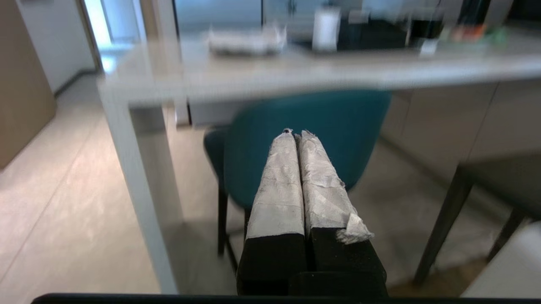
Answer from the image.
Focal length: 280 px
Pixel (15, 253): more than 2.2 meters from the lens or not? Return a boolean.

False

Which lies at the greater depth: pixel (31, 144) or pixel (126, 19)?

Probably pixel (126, 19).

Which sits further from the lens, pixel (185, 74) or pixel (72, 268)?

Pixel (72, 268) is further away.

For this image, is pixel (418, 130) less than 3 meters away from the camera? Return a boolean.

True

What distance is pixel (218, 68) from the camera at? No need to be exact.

About 0.6 meters.

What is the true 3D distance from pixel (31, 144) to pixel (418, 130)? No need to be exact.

2.9 meters or so.

